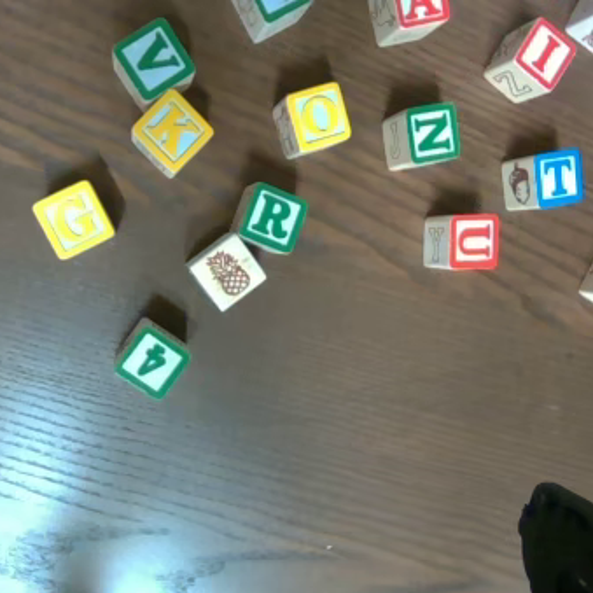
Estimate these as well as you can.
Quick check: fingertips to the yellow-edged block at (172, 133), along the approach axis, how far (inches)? 8.7 inches.
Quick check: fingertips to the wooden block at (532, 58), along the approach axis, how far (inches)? 10.7 inches.
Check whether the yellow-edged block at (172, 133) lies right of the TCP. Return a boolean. False
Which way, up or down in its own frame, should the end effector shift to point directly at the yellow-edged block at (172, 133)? Up.
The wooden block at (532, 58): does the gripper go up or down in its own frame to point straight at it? Up.
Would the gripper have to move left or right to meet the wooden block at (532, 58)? Right.
